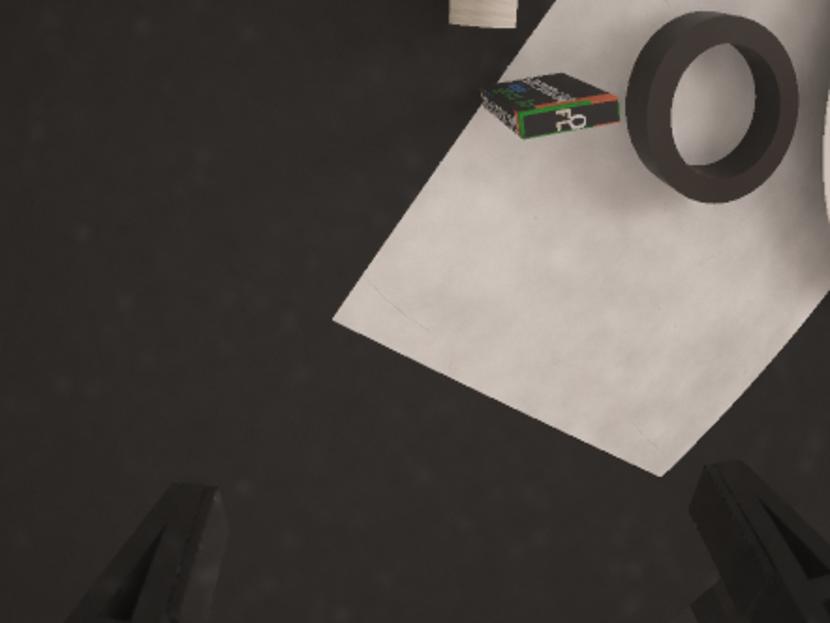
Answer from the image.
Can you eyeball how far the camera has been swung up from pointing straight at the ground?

About 32 degrees

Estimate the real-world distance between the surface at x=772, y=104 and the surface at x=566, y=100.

About 0.155 meters

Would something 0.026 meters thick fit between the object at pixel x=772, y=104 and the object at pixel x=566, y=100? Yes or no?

Yes

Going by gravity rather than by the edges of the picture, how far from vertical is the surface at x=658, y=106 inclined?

About 89 degrees

